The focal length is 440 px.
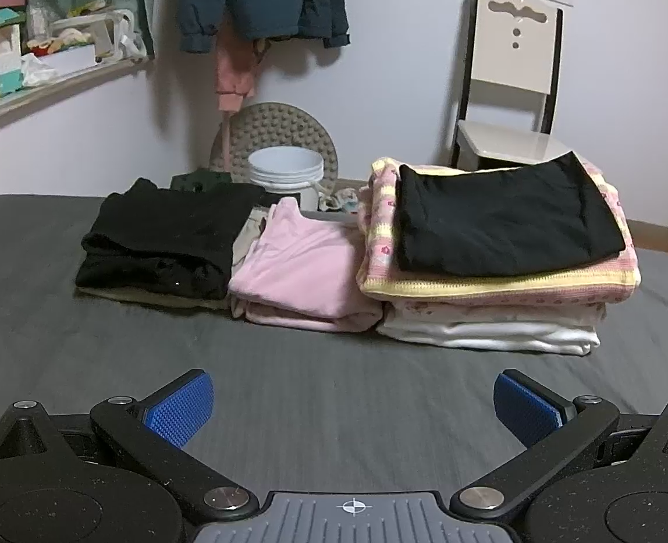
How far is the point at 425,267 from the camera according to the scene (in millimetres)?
337

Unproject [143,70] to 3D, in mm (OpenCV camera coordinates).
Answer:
(-586, -610, 1105)

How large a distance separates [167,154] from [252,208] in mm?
1065

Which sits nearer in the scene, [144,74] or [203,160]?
[144,74]

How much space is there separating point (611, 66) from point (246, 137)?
144.7cm

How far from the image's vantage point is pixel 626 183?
148.7 cm

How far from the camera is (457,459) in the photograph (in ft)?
0.945

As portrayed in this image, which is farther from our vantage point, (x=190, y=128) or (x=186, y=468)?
(x=190, y=128)

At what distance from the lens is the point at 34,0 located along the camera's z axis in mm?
873

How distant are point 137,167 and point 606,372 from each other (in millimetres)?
1286

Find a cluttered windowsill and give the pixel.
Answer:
(17,95)

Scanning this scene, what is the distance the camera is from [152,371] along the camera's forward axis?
339mm

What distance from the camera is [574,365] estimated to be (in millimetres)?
364

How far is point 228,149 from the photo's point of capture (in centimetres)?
144.2

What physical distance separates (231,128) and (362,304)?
1312 millimetres

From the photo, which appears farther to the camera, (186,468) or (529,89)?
(529,89)

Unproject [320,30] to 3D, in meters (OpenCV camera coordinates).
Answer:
(-0.049, -0.772, 1.214)

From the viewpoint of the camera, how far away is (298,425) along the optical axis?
12.23 inches
